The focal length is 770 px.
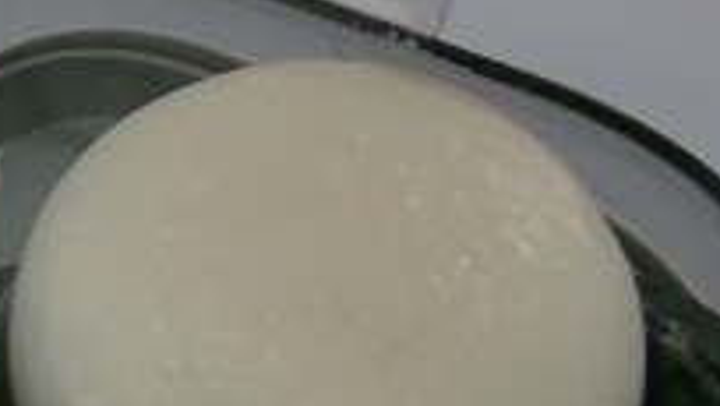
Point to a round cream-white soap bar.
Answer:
(326,354)

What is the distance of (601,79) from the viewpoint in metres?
0.18

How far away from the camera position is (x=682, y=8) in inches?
7.34

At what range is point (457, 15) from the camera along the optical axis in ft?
0.61

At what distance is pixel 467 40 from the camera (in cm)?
18.1
